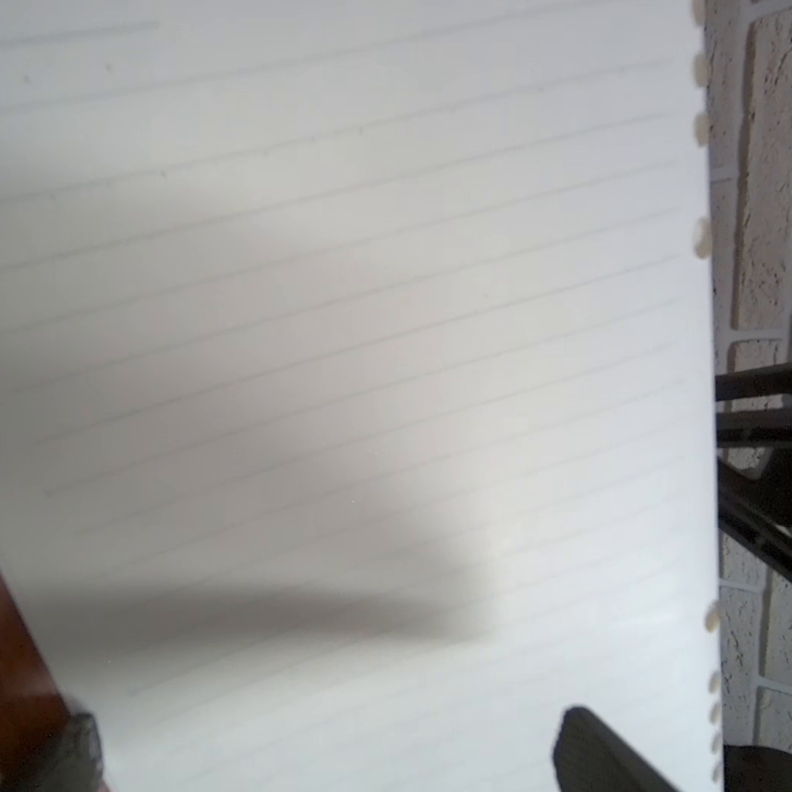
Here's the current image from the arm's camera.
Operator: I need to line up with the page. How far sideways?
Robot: 0.011 meters left
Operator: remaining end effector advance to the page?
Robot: about 0.024 meters
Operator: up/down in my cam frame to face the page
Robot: up
